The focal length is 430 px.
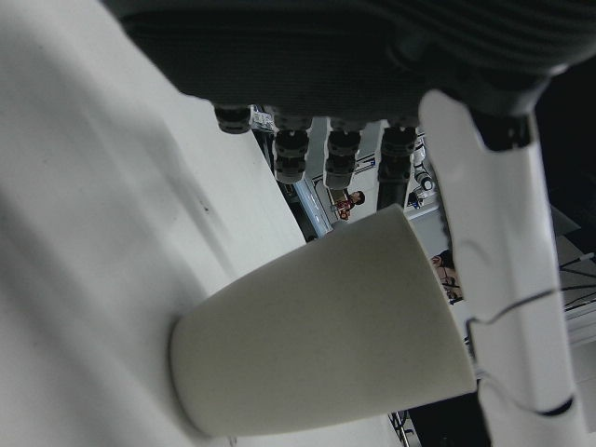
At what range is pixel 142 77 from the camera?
259 millimetres

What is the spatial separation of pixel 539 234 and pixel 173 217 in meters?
0.184

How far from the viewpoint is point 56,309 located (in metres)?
0.124

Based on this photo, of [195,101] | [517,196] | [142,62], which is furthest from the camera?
[195,101]

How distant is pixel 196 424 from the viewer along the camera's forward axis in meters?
0.168

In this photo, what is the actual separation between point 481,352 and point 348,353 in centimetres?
5.0

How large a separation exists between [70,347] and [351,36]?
0.370 ft

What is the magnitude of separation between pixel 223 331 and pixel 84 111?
10.9 cm

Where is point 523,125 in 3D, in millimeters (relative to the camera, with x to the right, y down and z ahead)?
(37, -16, 72)

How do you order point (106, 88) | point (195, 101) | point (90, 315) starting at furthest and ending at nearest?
point (195, 101)
point (106, 88)
point (90, 315)

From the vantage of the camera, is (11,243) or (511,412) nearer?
(511,412)

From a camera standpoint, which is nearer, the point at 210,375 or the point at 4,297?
the point at 4,297

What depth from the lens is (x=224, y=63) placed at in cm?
8.0

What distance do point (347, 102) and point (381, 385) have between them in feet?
0.295

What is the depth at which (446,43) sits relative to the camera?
6.3 centimetres

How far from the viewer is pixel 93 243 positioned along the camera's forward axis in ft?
0.501

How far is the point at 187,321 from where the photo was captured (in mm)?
176

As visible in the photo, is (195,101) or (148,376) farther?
(195,101)

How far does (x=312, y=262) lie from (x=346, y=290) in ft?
0.062

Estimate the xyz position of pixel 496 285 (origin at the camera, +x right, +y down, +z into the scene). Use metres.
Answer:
(0.038, 0.012, 0.082)

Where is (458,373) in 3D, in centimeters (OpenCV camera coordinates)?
(4.8, 4.6, 13.0)

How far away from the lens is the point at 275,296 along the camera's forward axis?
150 mm

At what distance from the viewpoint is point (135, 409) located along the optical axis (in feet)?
0.461
